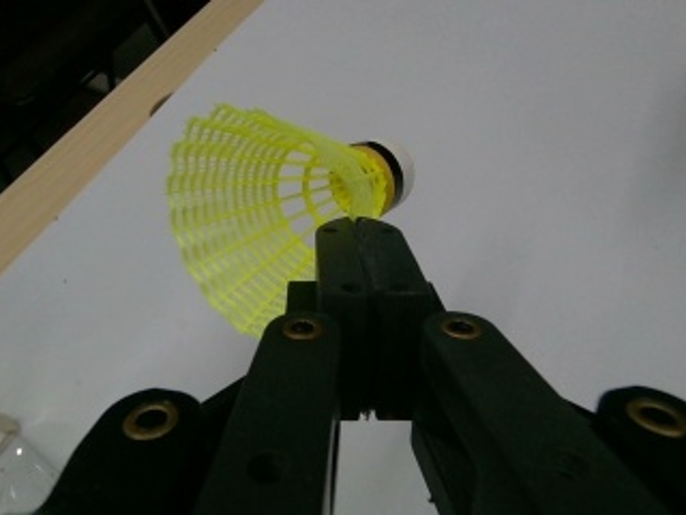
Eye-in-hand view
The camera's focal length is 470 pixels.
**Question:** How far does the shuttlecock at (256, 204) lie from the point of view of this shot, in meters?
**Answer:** Its depth is about 0.168 m.

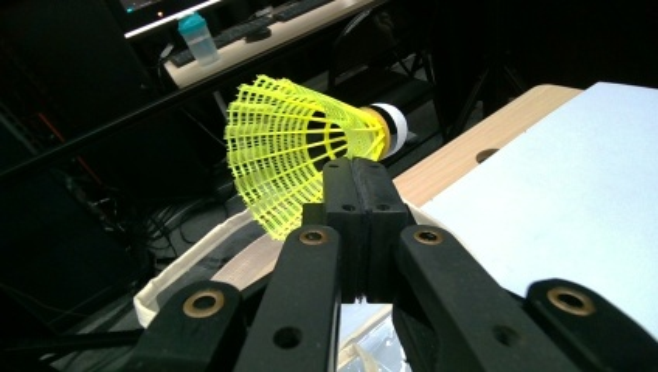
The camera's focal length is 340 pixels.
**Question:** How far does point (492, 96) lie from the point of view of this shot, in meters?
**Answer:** Its depth is about 1.462 m.

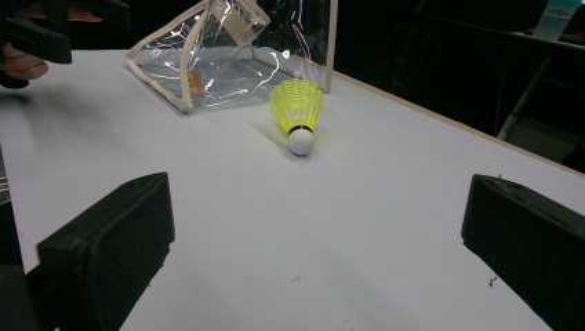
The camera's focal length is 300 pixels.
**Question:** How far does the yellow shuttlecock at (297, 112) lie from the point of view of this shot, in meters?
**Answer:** Its depth is about 0.321 m.

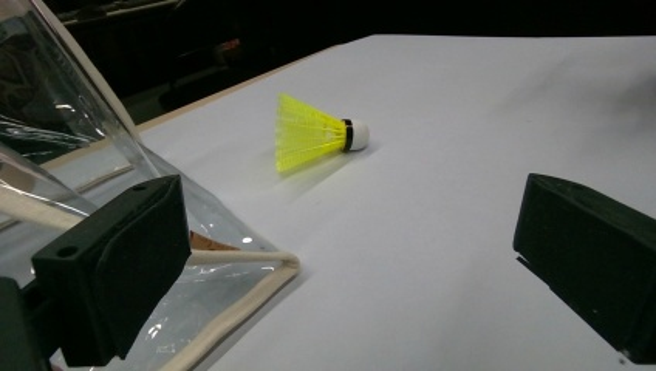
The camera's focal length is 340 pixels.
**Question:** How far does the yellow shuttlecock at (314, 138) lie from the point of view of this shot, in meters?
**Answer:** Its depth is about 0.267 m.

